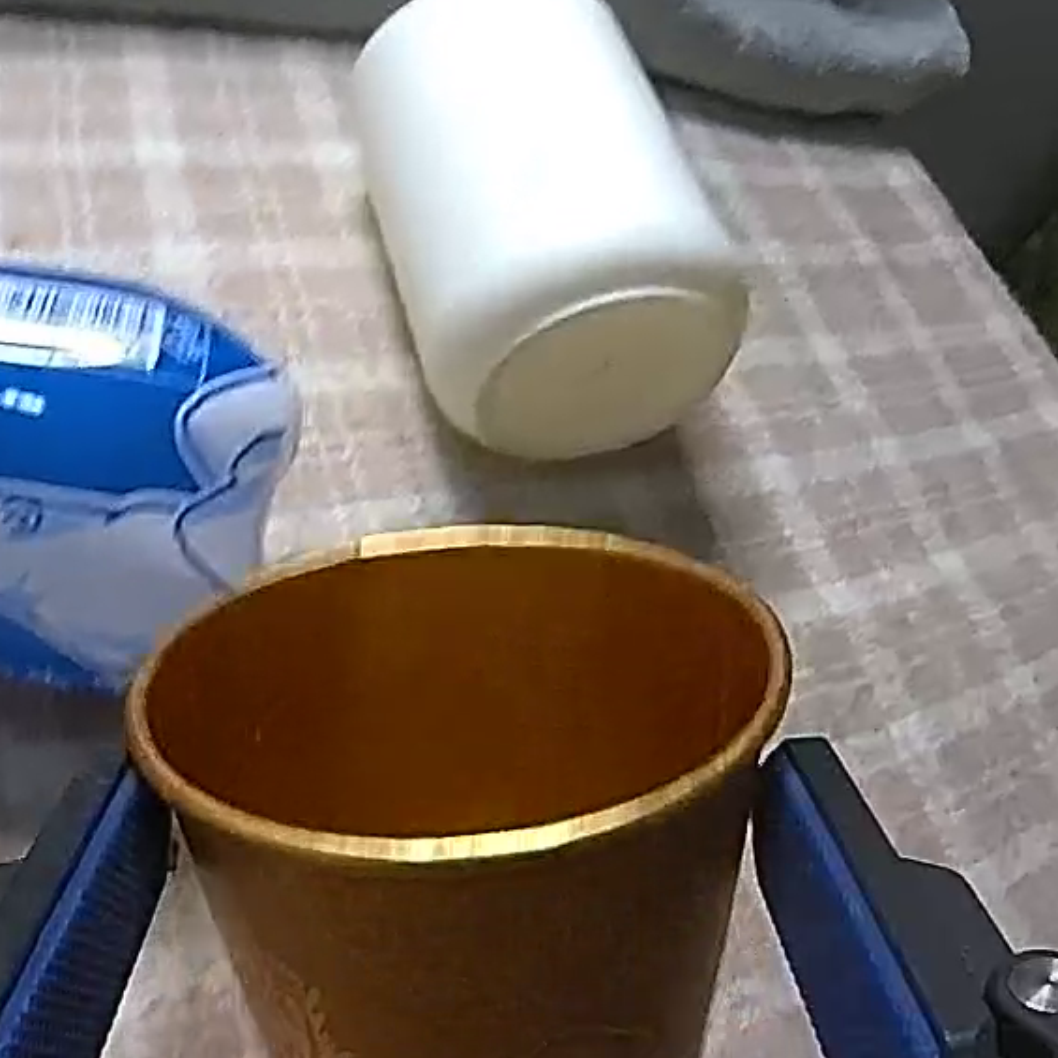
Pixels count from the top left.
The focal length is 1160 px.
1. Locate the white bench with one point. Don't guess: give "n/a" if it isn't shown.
n/a
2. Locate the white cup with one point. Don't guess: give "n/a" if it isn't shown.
<542, 220>
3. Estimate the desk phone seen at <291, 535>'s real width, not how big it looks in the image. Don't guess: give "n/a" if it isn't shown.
n/a
